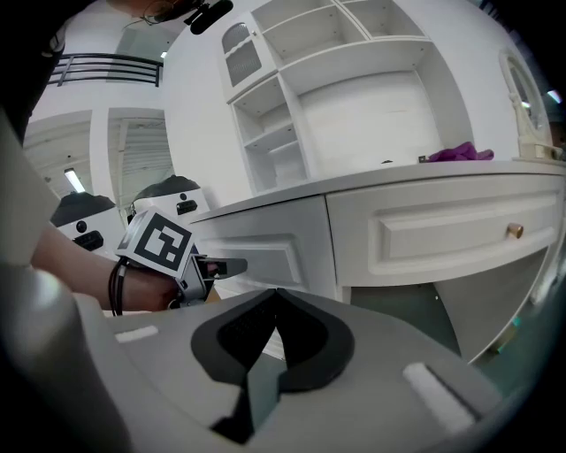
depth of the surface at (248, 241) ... 9.8 in
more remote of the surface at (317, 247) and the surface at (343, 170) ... the surface at (343, 170)
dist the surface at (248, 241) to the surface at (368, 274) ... 8.2 in
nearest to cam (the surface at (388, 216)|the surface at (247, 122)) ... the surface at (388, 216)
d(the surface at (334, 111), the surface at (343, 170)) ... 12.2 in
